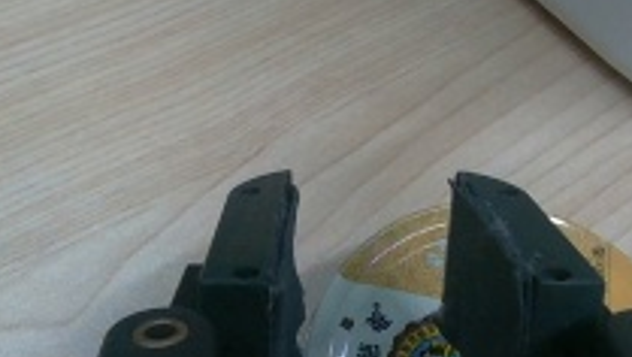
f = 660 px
Q1. The point at (303, 86) is how far from the camera? A rough figure will do.
A1. 17 centimeters

Q2. the depth at the point at (158, 285)? A rough figure will do.
A2. 14 centimeters

Q3. Distance of the point at (325, 258) from the lens? A rough figure will do.
A3. 15 centimeters

Q4. Could you estimate how far the point at (479, 210) is from the camera? A rough figure will do.
A4. 9 centimeters

Q5. Depth of the point at (128, 28) from the viewer? A rough figure will do.
A5. 18 centimeters

Q6. 7.3 centimeters — is the point at (10, 43) closer than that to the camera?
A6. no

